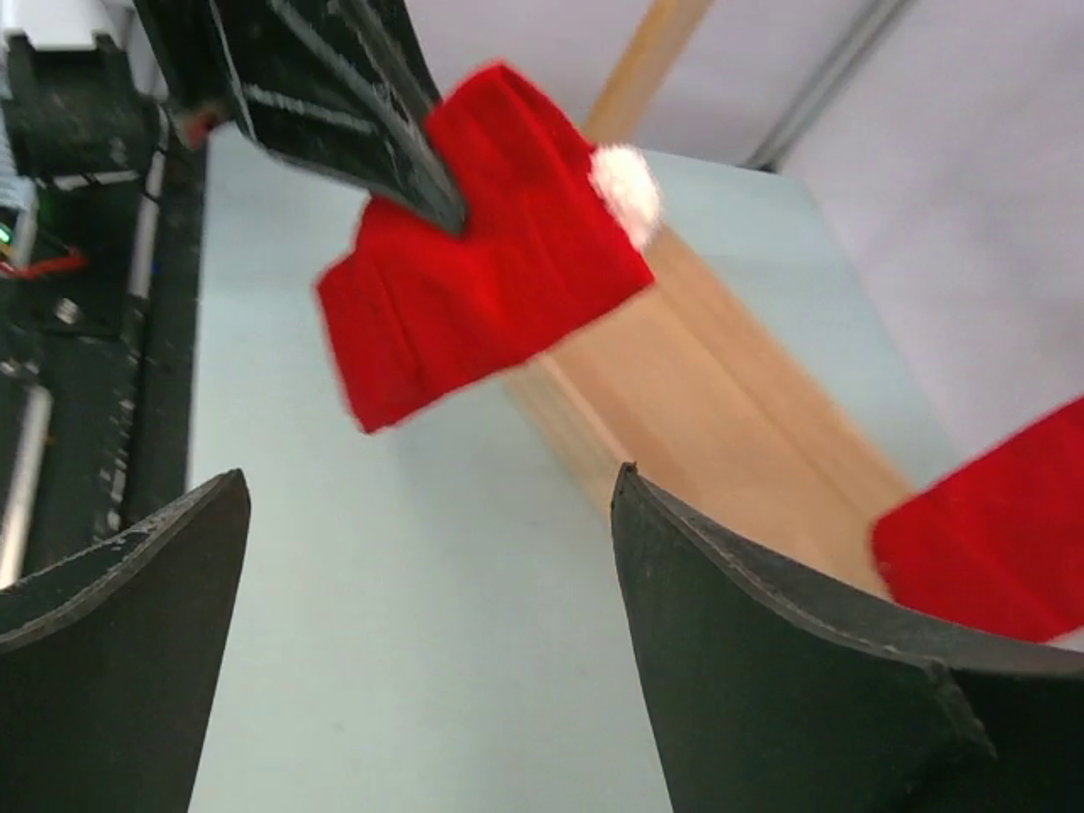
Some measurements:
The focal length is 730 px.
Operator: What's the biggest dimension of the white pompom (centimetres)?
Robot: around 2.5 cm
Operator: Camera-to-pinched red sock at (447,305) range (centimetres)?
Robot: 22.3 cm.
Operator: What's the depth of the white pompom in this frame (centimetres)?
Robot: That's 18.2 cm.
